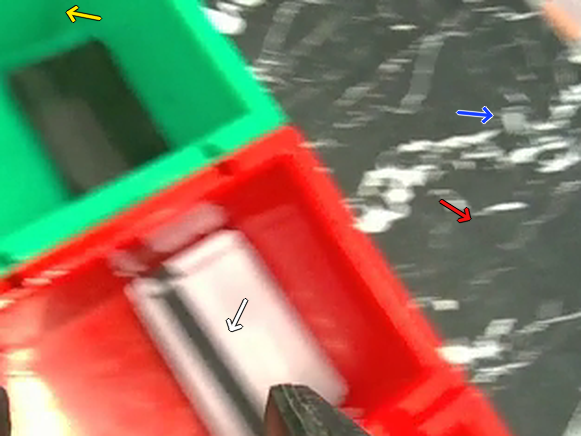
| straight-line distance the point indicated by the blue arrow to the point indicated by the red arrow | 6.8 cm. |
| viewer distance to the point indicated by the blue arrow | 44.2 cm. |
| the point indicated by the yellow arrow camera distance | 33.2 cm. |
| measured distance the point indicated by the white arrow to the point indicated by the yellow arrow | 16.1 cm. |
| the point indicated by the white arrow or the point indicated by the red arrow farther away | The point indicated by the red arrow. |
